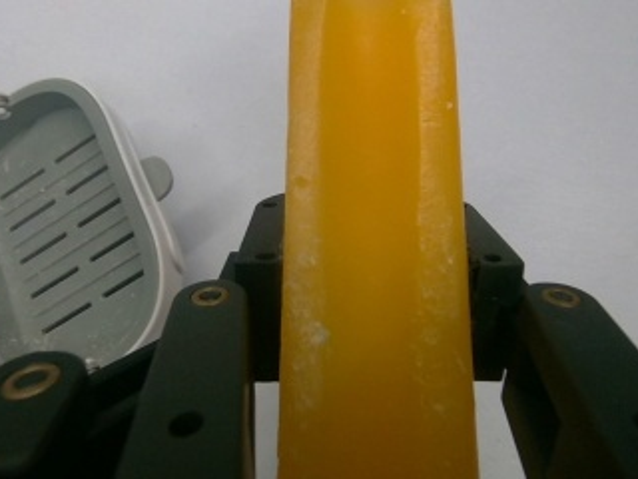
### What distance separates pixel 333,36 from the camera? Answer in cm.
Roughly 8.1 centimeters from the viewpoint.

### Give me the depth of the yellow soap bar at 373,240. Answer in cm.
Estimated at 7.4 centimeters.

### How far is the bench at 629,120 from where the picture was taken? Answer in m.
That's 0.227 meters.

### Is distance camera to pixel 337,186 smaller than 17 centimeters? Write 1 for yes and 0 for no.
1

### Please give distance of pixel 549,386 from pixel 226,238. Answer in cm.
That's roughly 17.4 centimeters.

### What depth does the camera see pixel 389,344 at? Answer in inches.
Roughly 2.8 inches from the viewpoint.

